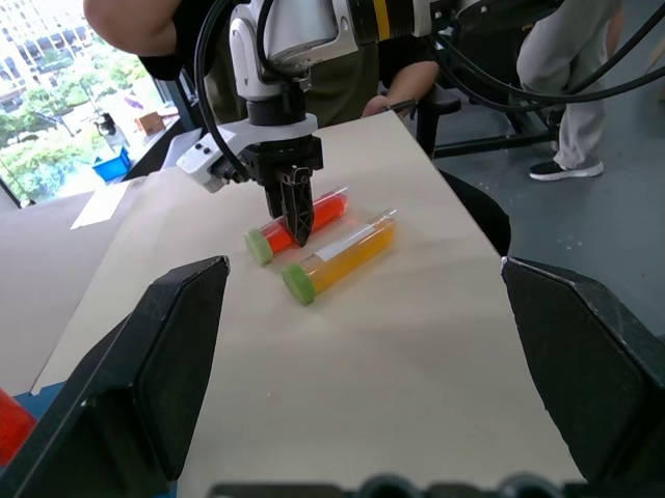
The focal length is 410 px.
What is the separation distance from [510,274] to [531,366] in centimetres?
2.2

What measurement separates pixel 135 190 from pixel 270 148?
0.418m

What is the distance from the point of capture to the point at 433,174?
48.0 cm

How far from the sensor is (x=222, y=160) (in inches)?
13.91

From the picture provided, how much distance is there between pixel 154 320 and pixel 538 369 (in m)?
0.076

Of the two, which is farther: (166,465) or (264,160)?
(264,160)

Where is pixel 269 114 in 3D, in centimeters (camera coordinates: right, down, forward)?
(-5.2, -11.2, 33.7)

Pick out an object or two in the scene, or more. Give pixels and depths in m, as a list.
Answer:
- red tube (323, 214): 0.430 m

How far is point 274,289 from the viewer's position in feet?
1.260

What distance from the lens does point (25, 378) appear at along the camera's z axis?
0.367 meters

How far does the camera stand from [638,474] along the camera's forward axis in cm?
6.2

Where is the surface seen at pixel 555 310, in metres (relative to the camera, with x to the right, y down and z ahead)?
(0.043, 0.012, 0.079)

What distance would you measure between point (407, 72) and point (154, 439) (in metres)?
0.977

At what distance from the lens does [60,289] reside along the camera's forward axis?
471mm

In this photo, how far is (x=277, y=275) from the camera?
0.399m

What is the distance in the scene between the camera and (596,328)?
2.66 inches

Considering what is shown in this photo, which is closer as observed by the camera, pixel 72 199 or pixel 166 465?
pixel 166 465

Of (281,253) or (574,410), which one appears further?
(281,253)
